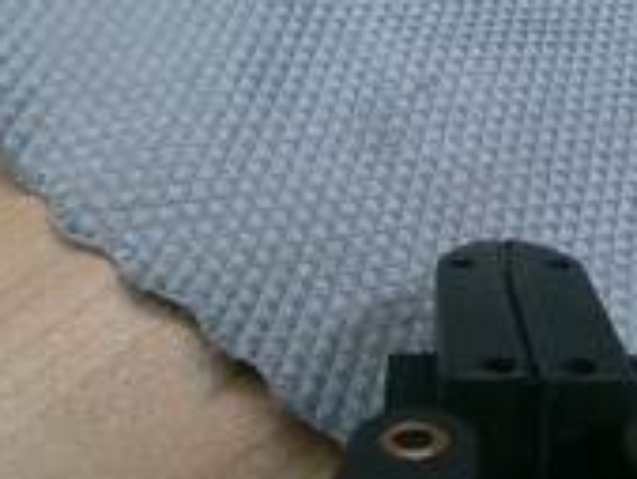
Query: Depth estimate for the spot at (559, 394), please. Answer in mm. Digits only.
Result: 73
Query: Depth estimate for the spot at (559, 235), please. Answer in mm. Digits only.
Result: 122
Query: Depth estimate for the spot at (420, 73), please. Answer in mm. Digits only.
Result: 140
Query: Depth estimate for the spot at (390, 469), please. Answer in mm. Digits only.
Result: 66
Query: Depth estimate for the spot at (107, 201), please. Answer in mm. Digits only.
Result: 123
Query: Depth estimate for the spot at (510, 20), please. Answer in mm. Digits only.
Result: 148
